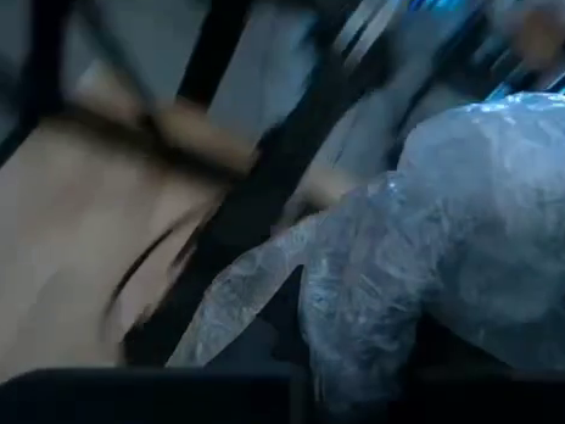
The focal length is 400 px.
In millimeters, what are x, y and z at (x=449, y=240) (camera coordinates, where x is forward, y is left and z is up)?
(70, -30, -5)

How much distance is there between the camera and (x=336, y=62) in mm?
385

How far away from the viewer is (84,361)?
0.445m

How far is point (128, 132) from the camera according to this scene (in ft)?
2.256

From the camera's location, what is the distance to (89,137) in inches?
25.63

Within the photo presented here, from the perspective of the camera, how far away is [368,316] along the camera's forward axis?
0.231ft

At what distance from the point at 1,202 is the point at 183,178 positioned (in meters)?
0.268

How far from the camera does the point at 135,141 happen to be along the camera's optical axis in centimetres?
68.9

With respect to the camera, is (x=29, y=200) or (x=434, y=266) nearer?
(x=434, y=266)

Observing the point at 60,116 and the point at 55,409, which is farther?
the point at 60,116

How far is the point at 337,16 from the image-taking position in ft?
1.318

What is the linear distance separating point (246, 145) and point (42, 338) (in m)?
0.514

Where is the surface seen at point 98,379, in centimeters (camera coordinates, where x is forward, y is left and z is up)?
(3.4, 1.6, -1.4)

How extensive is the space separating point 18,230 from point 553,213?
0.575m

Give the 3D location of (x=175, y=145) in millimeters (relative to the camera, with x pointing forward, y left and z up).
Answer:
(720, 192, 120)

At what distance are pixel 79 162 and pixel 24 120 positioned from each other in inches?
4.18

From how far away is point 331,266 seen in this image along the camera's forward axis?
0.260 ft

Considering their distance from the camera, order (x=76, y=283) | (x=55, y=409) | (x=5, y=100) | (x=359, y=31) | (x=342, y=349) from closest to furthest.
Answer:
(x=55, y=409), (x=342, y=349), (x=359, y=31), (x=76, y=283), (x=5, y=100)

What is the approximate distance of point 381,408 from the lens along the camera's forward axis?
6.5 cm

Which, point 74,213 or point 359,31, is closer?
point 359,31

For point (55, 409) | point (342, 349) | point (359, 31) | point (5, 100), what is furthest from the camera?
point (5, 100)

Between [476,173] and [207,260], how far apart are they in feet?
1.017

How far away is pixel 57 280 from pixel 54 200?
0.413 ft
